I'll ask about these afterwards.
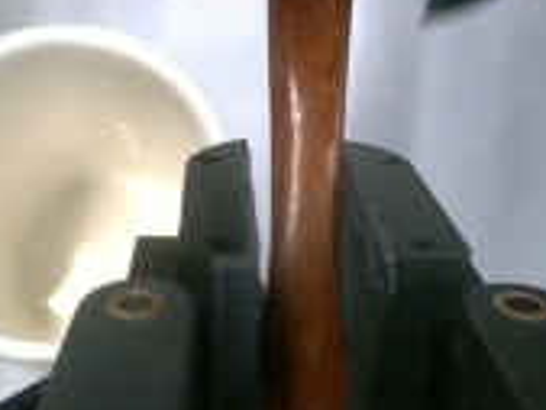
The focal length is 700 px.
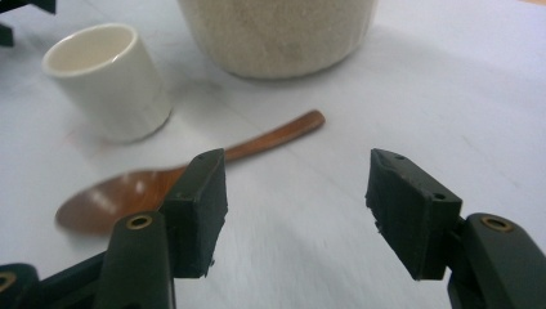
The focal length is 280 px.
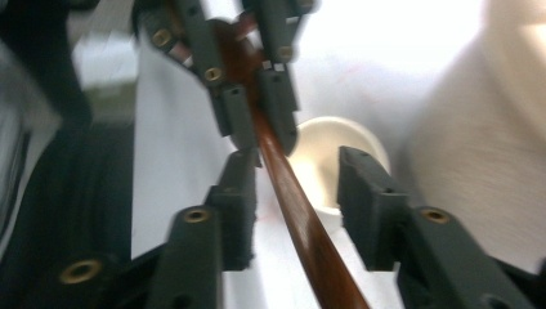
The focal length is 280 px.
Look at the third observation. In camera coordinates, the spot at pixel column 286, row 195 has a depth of 9.4cm.
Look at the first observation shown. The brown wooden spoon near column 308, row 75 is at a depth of 10.0cm.
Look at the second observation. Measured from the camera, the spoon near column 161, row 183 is 17.9cm away.
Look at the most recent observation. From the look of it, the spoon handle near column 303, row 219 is 8.8cm from the camera.
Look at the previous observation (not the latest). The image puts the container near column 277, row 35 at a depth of 19.4cm.
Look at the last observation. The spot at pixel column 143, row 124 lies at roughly 24.7cm from the camera.
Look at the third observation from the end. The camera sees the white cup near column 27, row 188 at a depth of 16.4cm.
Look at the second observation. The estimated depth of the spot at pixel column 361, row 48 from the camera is 26.5cm.
